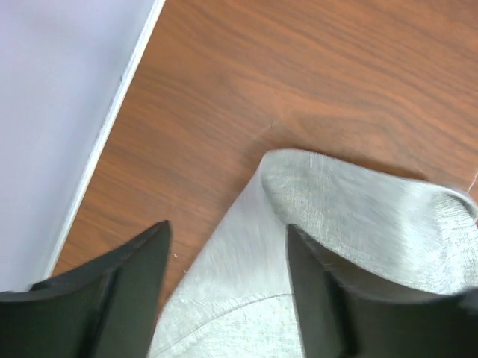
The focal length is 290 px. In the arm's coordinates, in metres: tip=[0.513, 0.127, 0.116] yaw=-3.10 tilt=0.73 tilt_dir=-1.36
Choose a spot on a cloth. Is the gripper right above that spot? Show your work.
Cloth: pixel (405, 230)
Where the gripper would land: (250, 196)
Gap right in the picture ≈ 0.124 m
Gap up in the picture ≈ -0.024 m
Picture right, in the arm's axes = (cos(yaw), sin(yaw)) = (cos(-3.10), sin(-3.10)) = (-0.999, -0.042)
Picture up, in the arm's axes = (-sin(yaw), cos(yaw)) = (0.042, -0.999)
Move = gap right × picture right + gap up × picture up = 0.124 × (-0.999, -0.042) + (-0.024) × (0.042, -0.999) = (-0.125, 0.019) m
Target = tip + move = (0.513, 0.127) + (-0.125, 0.019) = (0.388, 0.146) m
Length of the move = √((-0.125)² + 0.019²) = 0.126 m
Lined up (within 0.02 m)? 0.126 ≥ 0.02, so no
